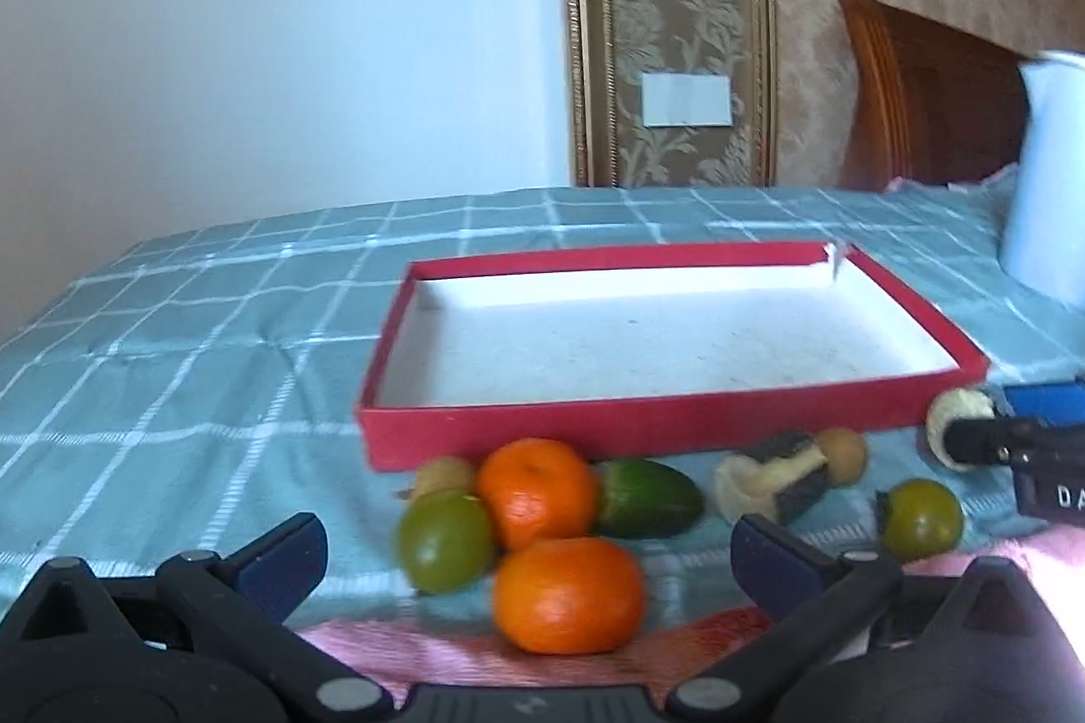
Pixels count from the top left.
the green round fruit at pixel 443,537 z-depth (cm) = 19
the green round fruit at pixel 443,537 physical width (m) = 0.03
